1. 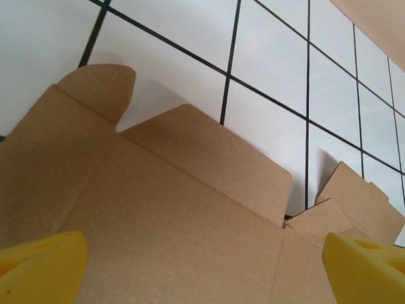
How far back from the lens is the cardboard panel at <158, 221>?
about 14.7 centimetres
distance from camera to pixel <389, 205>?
about 27.8 centimetres
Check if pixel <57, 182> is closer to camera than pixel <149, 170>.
yes
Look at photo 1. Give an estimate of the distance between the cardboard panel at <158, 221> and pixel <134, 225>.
about 1.4 centimetres
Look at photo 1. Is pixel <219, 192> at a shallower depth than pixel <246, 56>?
yes
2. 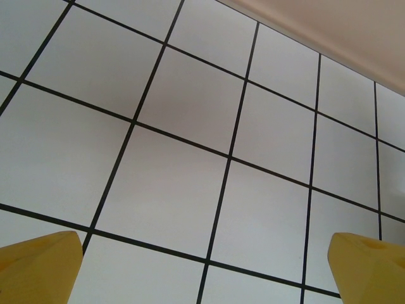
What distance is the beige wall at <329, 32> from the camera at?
about 35.3 centimetres
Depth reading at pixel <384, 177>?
about 31.6 centimetres
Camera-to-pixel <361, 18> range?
about 32.8 centimetres
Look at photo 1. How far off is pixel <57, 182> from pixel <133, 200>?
about 4.0 centimetres
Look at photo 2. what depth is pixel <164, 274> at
about 20.2 centimetres
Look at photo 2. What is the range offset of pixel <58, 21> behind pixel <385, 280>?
about 17.3 centimetres
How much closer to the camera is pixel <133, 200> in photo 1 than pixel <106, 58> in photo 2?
10.2 centimetres
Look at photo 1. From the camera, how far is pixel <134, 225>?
about 13.9 centimetres
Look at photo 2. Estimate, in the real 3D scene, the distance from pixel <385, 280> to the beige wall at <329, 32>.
about 37.6 centimetres
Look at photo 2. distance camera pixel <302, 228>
about 25.6 centimetres
